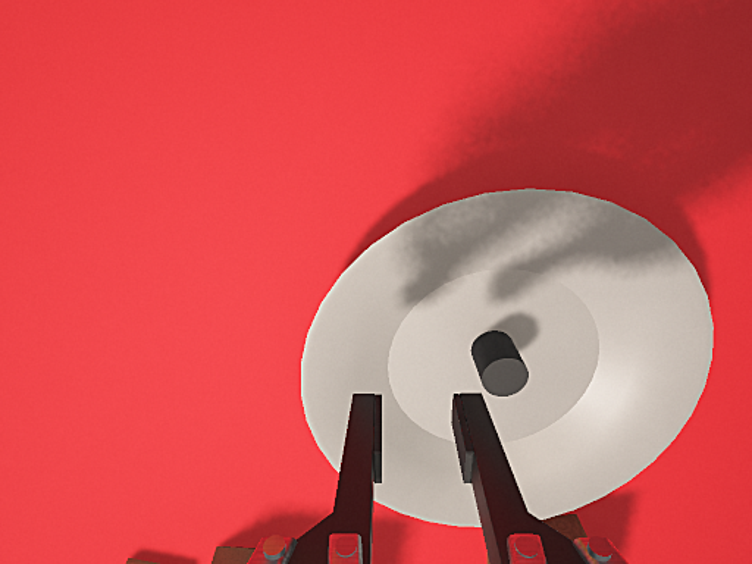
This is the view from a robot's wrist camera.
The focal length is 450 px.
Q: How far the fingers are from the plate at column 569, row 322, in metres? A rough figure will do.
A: Roughly 0.08 m.
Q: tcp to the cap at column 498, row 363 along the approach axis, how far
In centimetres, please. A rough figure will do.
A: Roughly 3 cm.
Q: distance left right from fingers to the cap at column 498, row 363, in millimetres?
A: Right 33 mm.
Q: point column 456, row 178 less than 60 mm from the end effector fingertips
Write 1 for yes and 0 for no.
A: 0
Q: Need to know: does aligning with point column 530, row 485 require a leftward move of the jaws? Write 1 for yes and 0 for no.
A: 0
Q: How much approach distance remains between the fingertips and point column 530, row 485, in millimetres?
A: Roughly 40 mm.
